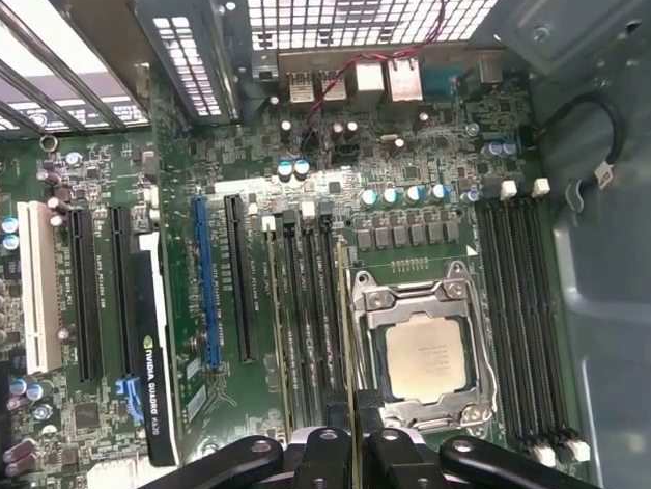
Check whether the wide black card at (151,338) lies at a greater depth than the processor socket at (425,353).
No
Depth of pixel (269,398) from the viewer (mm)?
221 mm
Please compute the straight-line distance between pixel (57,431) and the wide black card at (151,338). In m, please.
0.111 m
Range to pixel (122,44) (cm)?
14.9 cm
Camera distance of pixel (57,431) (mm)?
209 mm
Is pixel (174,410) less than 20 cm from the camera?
Yes
